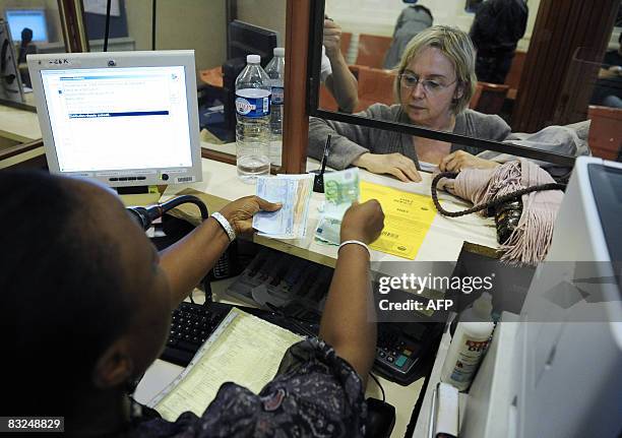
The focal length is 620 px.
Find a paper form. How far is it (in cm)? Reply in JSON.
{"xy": [227, 363], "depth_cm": 117.4}
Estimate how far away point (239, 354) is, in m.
1.193
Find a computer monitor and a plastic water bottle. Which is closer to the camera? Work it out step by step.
Computer monitor: pixel (119, 115), depth ≈ 131.3 cm
Plastic water bottle: pixel (252, 121), depth ≈ 146.0 cm
Comparison: 131.3 < 146.0
Closer: computer monitor
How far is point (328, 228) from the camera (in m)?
1.238
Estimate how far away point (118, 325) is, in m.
0.706
